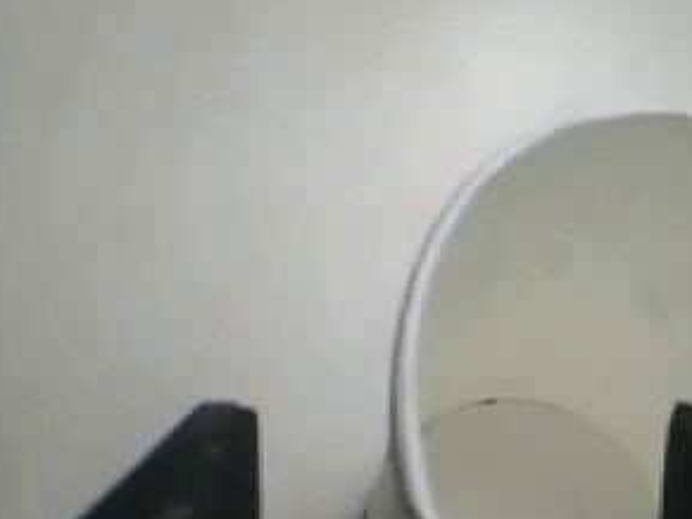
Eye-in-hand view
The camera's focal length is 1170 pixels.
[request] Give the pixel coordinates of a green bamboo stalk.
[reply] I can't spot any green bamboo stalk.
